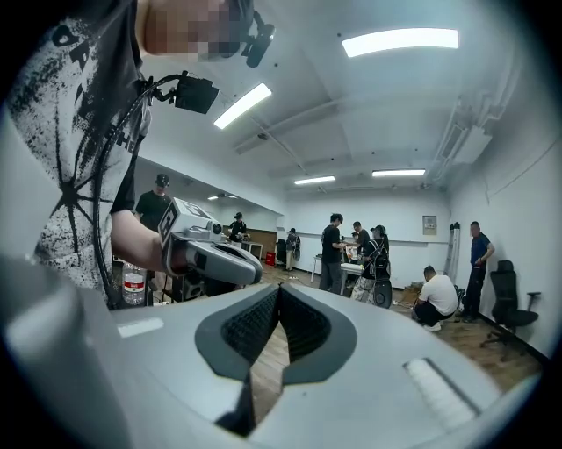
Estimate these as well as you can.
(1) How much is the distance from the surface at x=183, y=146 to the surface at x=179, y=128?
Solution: The surface at x=183, y=146 and the surface at x=179, y=128 sit about 0.48 metres from each other.
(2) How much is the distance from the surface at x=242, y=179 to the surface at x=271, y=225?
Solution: The surface at x=242, y=179 and the surface at x=271, y=225 sit about 2.81 metres from each other.
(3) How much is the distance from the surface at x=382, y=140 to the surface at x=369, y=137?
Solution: The surface at x=382, y=140 and the surface at x=369, y=137 sit about 0.33 metres from each other.
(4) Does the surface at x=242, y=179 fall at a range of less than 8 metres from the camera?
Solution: Yes.
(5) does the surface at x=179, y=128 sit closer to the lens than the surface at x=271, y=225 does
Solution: Yes.
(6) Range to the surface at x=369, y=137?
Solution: Looking through the camera, the surface at x=369, y=137 is about 2.36 metres away.
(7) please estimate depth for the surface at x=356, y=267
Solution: In camera coordinates, the surface at x=356, y=267 has a depth of 2.45 metres.
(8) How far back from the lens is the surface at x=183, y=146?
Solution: From the viewpoint of this photo, the surface at x=183, y=146 is 2.50 metres away.
